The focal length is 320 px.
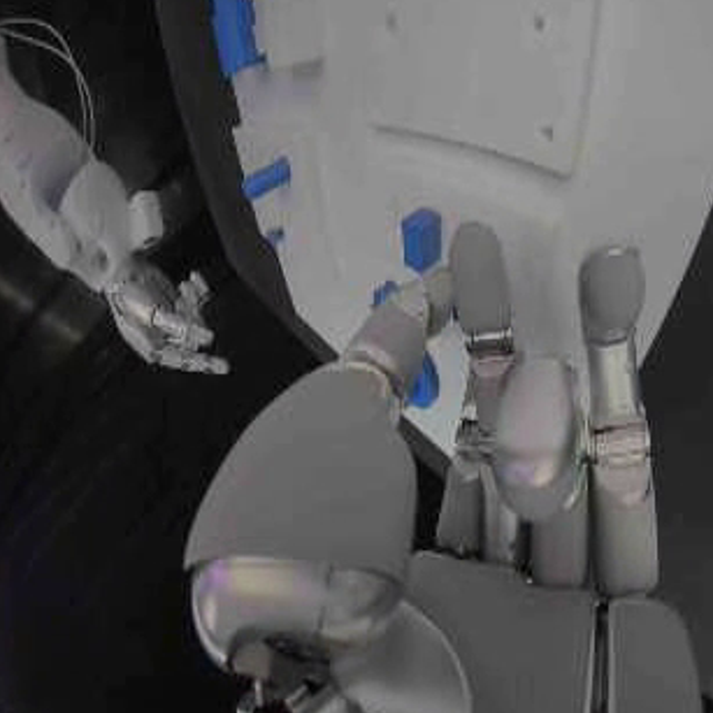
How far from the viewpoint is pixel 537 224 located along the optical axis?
10.6 centimetres

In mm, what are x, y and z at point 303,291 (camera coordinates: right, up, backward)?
(-65, 62, -385)

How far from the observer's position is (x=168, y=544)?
769 millimetres

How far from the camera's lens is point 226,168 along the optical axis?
417mm

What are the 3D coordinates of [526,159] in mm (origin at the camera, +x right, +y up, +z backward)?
(58, 59, -97)

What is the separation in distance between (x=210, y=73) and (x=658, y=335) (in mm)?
462

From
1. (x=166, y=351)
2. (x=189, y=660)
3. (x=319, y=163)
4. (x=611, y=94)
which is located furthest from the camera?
(x=189, y=660)

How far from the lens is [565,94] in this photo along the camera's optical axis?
0.247 ft

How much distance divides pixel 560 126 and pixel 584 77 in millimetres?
16

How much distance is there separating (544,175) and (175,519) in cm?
101.5

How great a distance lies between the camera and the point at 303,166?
0.221m

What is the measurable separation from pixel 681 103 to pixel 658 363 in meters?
0.087

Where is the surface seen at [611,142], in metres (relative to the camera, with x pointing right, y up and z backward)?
(0.079, 0.059, -0.074)

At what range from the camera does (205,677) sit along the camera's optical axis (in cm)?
56.0

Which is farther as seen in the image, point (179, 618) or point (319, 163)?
point (179, 618)

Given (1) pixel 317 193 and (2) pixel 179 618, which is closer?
(1) pixel 317 193

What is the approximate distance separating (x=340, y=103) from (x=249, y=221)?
0.996 feet

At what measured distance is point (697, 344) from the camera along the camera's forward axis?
0.252 feet

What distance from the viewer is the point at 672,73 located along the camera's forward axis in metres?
0.047

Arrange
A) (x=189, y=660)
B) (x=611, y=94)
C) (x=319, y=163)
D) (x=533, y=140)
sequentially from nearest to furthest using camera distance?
(x=611, y=94)
(x=533, y=140)
(x=319, y=163)
(x=189, y=660)

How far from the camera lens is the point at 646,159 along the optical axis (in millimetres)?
66

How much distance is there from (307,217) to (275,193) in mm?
55

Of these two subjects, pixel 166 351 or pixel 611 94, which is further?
pixel 166 351
